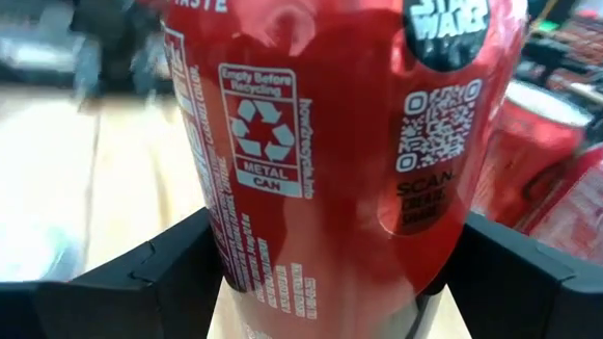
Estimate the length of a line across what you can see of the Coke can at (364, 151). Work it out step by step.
Physical size ≈ 6.0 cm
Opposite edges: (193, 151), (484, 151)
Size in the image = 484 − 193 = 291 px
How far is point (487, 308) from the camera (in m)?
0.08
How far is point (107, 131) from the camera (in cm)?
49.4
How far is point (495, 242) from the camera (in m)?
0.07
